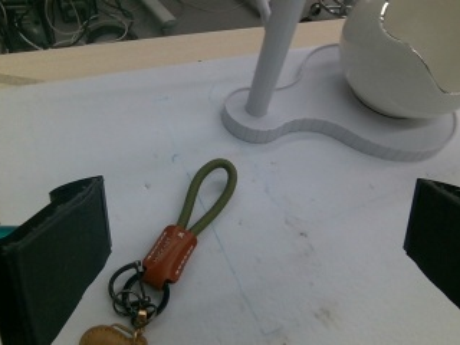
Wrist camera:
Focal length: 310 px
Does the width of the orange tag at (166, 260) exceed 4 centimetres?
no
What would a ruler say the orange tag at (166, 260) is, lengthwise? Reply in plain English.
That's around 4.0 centimetres.
